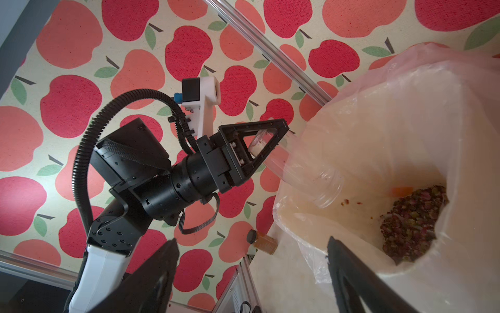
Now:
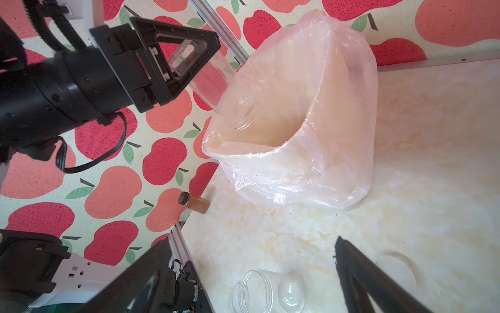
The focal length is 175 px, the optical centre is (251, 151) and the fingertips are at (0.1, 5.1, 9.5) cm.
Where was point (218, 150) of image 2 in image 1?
[291, 224]
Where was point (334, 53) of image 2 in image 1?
[475, 124]
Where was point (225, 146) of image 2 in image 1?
[300, 220]
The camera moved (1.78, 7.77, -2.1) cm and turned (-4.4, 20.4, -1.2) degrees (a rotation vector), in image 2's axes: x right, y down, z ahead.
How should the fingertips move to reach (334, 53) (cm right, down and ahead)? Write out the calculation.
Same point in image 1: (475, 124)
Lens distortion: small, but non-square pixels can throw off triangulation
Estimated depth: about 20.5 cm
Right of the camera: about 9.7 cm
Down from the camera: about -10.6 cm
Offset = (right, down, depth) - fingertips = (9.7, -10.6, 20.5) - (0.1, 5.1, 9.5) = (9.6, -15.7, 11.0) cm
Would closing now pinch that exact spot? no
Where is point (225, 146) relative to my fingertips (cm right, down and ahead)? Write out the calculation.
Same point in image 1: (300, 220)
Lens distortion: small, but non-square pixels can throw off triangulation
Estimated depth: about 26.6 cm
Right of the camera: about -3.9 cm
Down from the camera: about -0.6 cm
Offset = (right, down, depth) - fingertips = (-3.9, -0.6, 26.6) - (0.1, 5.1, 9.5) = (-4.0, -5.7, 17.1) cm
Would closing now pinch that exact spot? no
